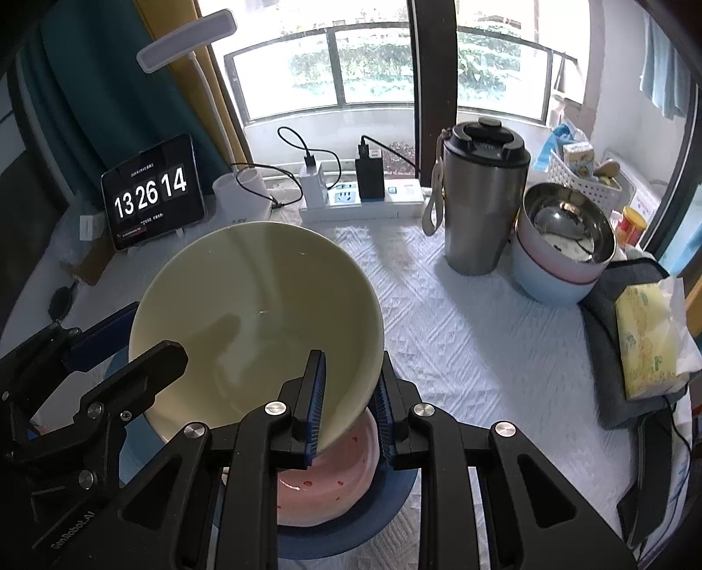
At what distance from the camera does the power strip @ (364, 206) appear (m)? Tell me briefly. Looks like 0.376 meters.
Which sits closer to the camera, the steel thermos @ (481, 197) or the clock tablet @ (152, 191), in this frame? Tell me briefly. The steel thermos, by the look of it.
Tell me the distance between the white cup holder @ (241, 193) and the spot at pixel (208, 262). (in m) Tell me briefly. Best guess: 0.308 meters.
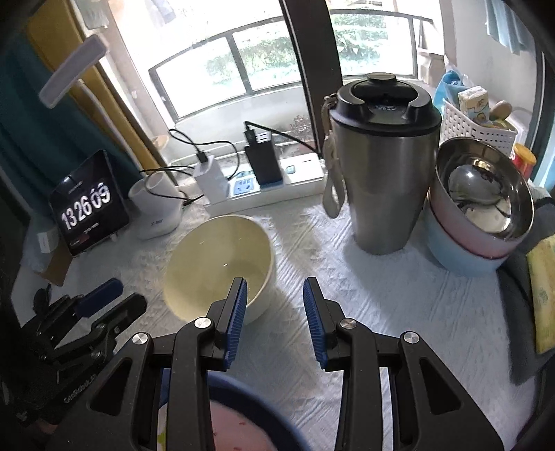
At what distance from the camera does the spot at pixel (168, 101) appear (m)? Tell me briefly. Looks like 1.550 meters.
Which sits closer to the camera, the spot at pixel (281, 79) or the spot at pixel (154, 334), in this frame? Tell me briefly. The spot at pixel (154, 334), by the look of it.
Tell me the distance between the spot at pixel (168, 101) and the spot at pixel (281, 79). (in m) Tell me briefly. Best guess: 1.047 meters.
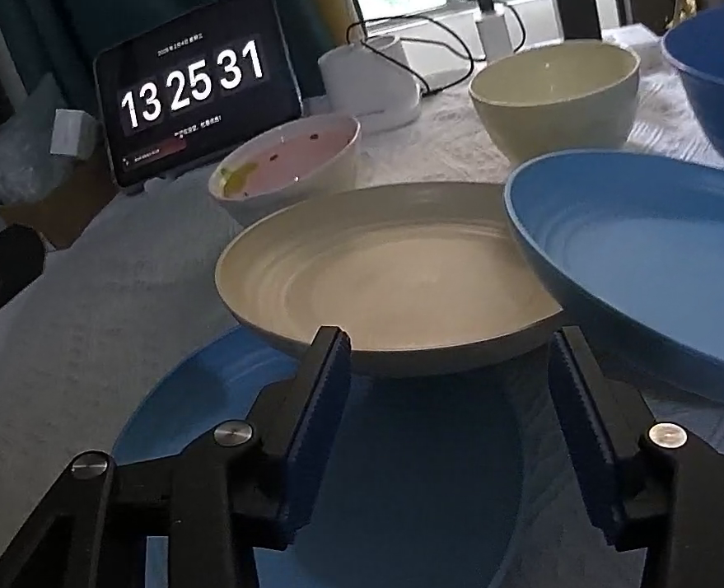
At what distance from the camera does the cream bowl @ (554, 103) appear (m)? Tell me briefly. Looks like 0.253 meters.
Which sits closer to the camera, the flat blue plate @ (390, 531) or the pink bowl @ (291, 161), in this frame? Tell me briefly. The flat blue plate, by the look of it.
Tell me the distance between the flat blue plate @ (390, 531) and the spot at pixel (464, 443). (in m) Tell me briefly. Best guess: 0.046 meters.
